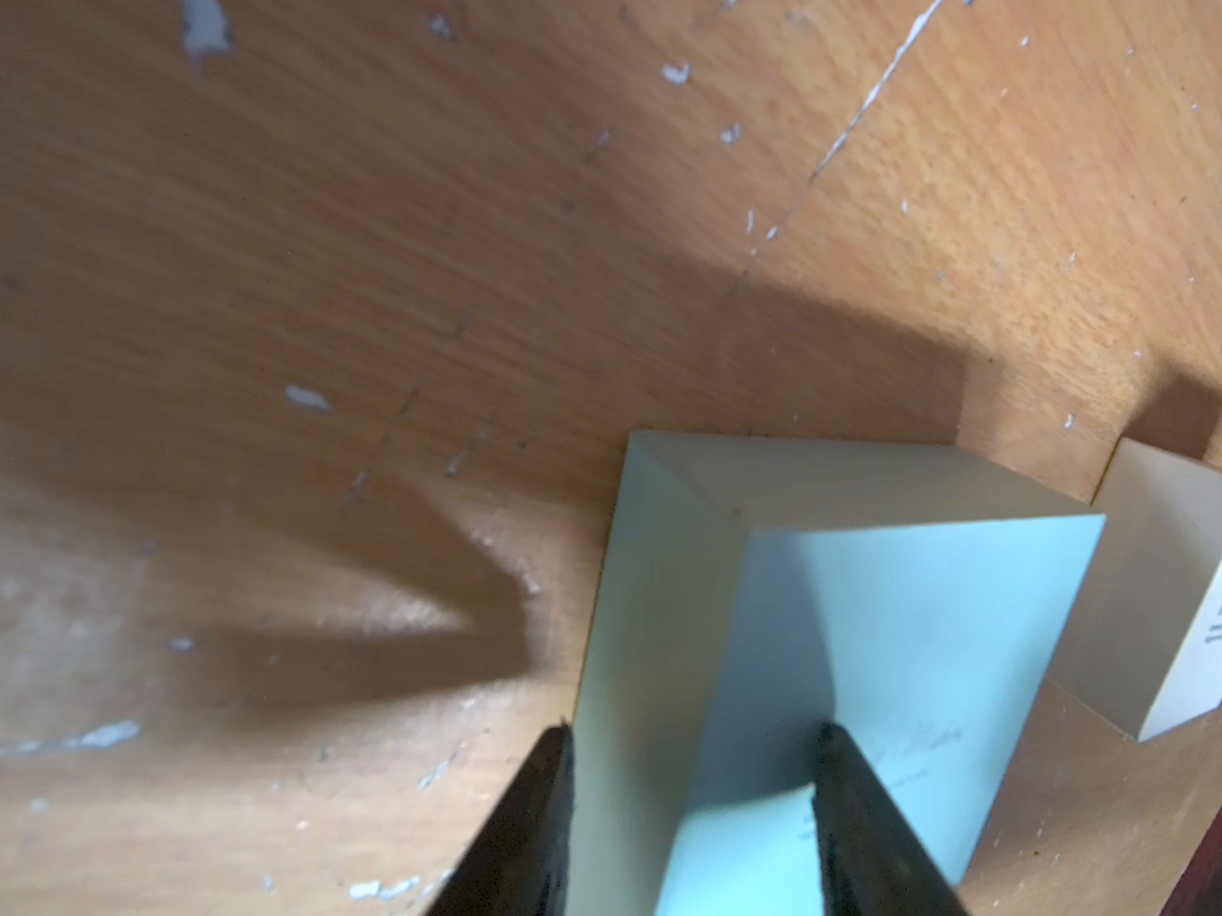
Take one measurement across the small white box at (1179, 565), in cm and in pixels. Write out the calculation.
Real size: about 8.1 cm
Opposite edges: (1110, 723), (1221, 471)
Apparent size = sqrt((1221 - 1110)^2 + (723 - 471)^2) = 275 px
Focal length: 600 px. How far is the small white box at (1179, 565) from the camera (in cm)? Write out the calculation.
Depth = focal length * real size / apparent size = 600 * 8.1 / 275 = 17.7 cm
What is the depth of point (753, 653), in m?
0.081
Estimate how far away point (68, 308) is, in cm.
6.3
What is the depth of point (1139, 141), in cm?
15.0
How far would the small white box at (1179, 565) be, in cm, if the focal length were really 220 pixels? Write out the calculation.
Depth = focal length * real size / apparent size = 220 * 8.1 / 275 = 6.5 cm
